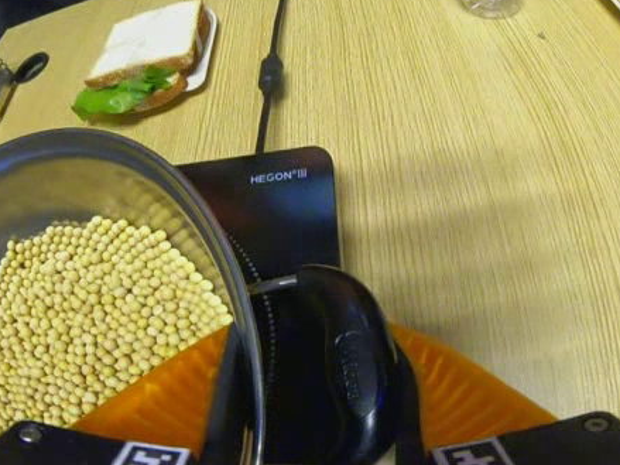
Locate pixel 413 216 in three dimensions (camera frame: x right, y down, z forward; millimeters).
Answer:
(62, -9, 269)

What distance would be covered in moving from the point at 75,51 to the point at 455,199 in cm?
45.3

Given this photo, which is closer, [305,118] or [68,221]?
[68,221]

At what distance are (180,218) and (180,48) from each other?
218mm

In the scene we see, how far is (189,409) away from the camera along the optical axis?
10.3 cm

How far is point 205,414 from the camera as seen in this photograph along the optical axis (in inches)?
3.99

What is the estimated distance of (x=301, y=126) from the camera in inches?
12.56

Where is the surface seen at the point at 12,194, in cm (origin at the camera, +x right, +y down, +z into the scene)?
(-17.6, -1.6, 22.6)

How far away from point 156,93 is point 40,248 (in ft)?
0.56

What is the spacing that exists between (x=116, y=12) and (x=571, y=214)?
554 mm

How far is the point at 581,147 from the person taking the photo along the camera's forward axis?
0.859 ft

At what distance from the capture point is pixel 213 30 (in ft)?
1.26

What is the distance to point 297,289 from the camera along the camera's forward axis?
15.4 centimetres

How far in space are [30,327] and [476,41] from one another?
0.40 meters

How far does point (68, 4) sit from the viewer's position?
54.5 cm

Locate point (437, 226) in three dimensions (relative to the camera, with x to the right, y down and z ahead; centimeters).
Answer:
(7.5, -0.2, 26.2)

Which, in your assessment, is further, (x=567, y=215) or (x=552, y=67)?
(x=552, y=67)

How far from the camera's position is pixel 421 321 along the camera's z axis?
237mm

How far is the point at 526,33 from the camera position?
0.32 meters

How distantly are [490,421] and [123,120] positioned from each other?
36.6cm

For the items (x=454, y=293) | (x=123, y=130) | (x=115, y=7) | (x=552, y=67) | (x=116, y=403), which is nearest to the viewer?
(x=116, y=403)

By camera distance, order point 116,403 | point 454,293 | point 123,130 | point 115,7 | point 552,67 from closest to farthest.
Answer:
1. point 116,403
2. point 454,293
3. point 552,67
4. point 123,130
5. point 115,7

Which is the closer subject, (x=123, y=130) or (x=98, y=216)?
(x=98, y=216)
